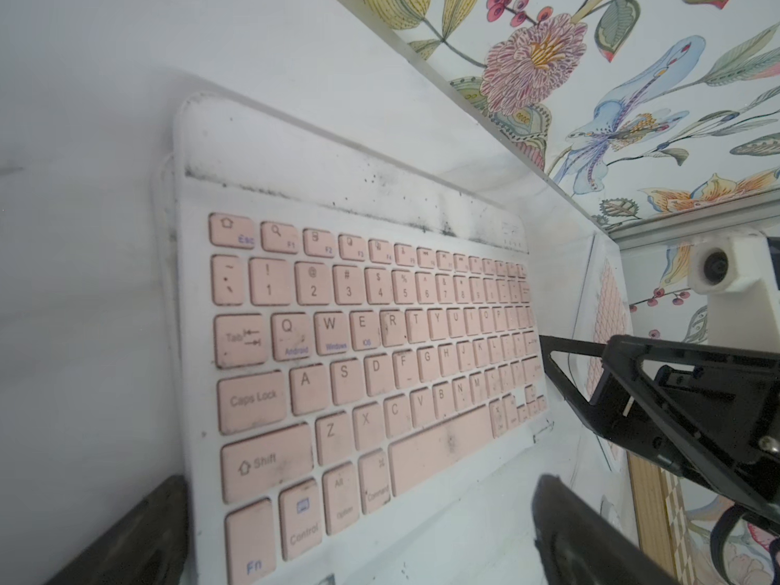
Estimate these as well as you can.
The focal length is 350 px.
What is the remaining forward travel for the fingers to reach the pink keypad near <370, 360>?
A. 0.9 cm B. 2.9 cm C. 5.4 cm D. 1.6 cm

C

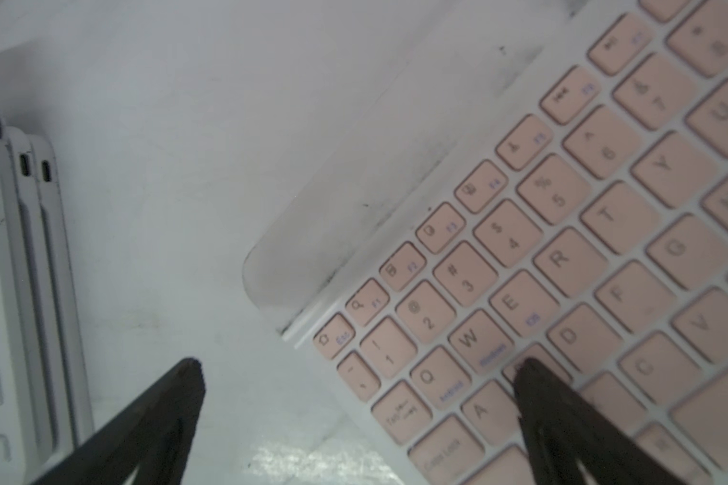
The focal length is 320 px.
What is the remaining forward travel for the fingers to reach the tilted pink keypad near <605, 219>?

1.6 cm

